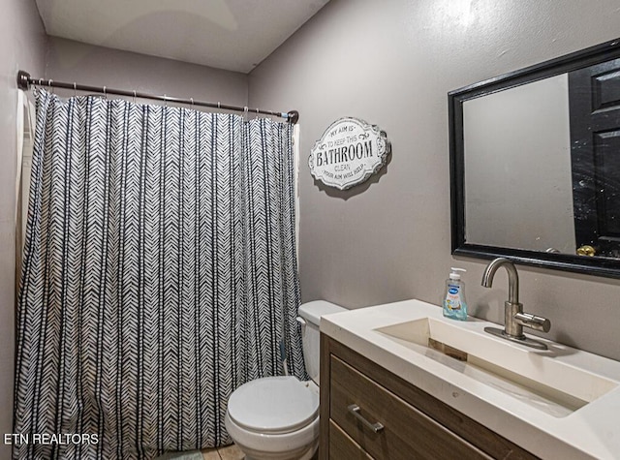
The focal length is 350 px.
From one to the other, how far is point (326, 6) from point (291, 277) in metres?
1.57

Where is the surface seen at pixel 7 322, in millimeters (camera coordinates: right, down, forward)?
(-1277, 392, 1482)

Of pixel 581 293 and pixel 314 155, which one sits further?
pixel 314 155

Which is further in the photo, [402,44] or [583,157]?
[402,44]

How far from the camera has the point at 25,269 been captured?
162 cm

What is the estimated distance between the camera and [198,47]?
2.45 m

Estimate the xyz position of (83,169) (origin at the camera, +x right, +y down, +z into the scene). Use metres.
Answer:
(-1.11, -0.29, 1.72)

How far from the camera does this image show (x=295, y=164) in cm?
229

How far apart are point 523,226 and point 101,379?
196 cm

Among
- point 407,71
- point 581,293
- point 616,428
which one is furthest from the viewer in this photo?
point 407,71

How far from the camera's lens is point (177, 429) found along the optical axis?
1.87 m

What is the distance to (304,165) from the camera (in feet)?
7.24

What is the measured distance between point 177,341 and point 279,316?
582mm

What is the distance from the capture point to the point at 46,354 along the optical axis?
165 centimetres

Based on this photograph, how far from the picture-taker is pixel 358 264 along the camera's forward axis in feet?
5.76

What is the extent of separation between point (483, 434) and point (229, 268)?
1.54 m

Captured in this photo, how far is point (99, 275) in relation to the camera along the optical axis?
173cm

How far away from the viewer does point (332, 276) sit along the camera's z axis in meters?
1.96

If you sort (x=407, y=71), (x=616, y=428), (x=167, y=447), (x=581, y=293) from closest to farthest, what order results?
(x=616, y=428)
(x=581, y=293)
(x=407, y=71)
(x=167, y=447)

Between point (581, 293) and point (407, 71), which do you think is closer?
point (581, 293)

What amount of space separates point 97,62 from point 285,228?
1747 millimetres

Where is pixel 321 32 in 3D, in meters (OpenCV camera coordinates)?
(0.06, -1.12, 1.99)

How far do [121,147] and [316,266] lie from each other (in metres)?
1.22
